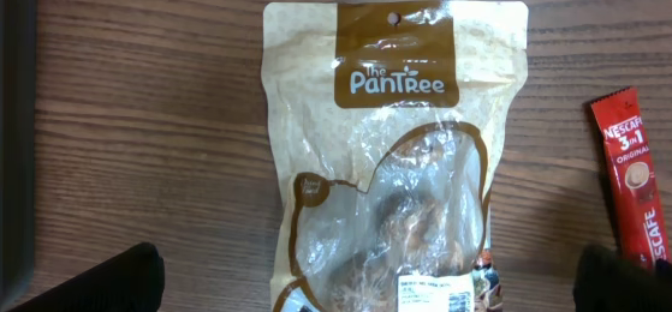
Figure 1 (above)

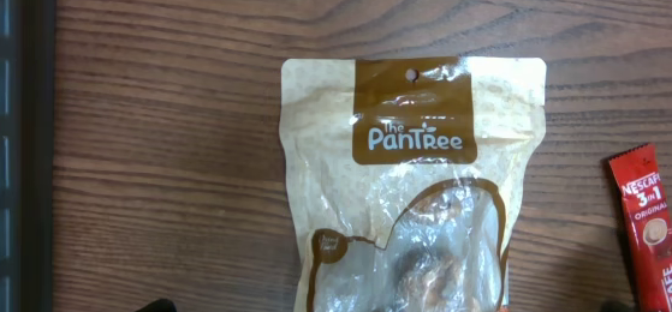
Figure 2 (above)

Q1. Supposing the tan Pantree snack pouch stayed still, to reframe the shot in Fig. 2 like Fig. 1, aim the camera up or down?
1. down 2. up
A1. 1

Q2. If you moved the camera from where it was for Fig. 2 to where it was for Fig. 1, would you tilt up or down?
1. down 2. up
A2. 1

